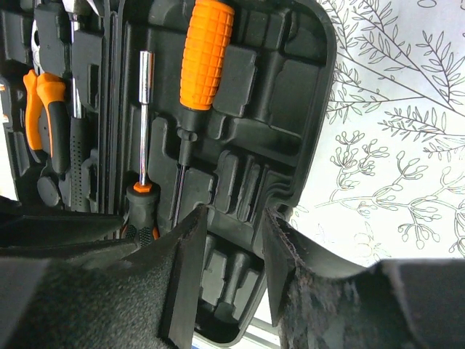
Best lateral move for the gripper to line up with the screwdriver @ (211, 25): left.
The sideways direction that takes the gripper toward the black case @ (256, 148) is right.
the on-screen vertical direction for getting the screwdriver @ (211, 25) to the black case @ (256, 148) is down
